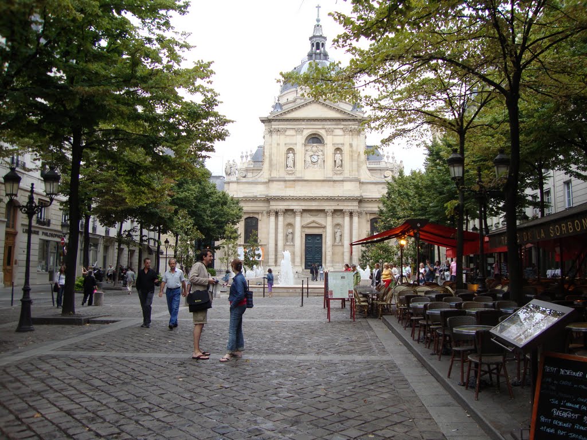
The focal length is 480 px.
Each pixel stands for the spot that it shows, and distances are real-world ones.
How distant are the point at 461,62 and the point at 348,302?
45.0ft

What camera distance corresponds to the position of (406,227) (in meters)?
14.9

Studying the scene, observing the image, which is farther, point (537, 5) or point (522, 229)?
point (522, 229)

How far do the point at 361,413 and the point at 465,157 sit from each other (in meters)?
15.3

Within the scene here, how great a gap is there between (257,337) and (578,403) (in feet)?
26.3

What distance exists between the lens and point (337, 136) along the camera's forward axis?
5694 cm

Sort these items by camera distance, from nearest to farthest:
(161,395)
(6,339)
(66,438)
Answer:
(66,438) → (161,395) → (6,339)

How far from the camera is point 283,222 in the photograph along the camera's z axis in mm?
56438

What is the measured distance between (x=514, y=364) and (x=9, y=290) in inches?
1050

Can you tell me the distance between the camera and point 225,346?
977 centimetres

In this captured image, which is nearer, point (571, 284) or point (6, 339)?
point (6, 339)

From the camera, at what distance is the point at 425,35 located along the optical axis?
30.4ft

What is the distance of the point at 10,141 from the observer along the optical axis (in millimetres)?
12930

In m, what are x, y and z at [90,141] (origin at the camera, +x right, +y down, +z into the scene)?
(-6.14, -2.38, 14.52)

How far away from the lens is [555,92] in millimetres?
11375

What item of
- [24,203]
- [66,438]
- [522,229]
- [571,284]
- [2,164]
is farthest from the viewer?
[24,203]

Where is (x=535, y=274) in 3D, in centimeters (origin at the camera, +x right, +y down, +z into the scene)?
(1258, 284, 2495)

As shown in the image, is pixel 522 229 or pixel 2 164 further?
pixel 2 164

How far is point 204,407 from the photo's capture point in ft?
18.4

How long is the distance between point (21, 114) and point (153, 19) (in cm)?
564

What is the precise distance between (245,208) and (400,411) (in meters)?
52.7

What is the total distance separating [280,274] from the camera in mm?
44125

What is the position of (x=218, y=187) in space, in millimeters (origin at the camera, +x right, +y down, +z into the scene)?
(-12286, -5279, 78312)
